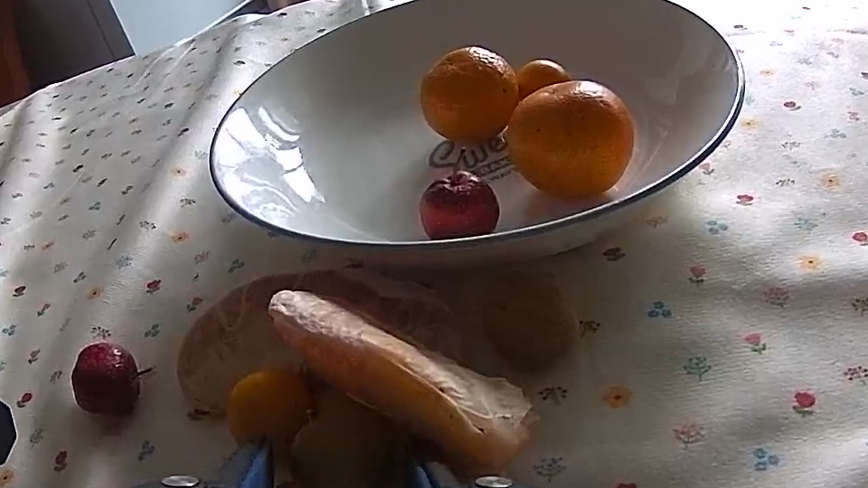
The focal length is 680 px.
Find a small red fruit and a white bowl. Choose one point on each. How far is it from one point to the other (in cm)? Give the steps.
Small red fruit: pixel (456, 207), depth ≈ 21.0 cm
White bowl: pixel (325, 150), depth ≈ 28.4 cm
Difference in the image plane ≈ 5.4 cm
Depth difference = 28.4 - 21.0 = 7.4 cm
Total distance = √(difference in the image plane² + depth difference²) = √(5.4² + 7.4²) = 9.2 cm
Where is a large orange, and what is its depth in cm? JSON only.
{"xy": [571, 137], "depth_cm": 19.9}
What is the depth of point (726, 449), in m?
0.141
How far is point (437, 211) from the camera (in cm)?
21.3
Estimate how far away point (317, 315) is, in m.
0.165
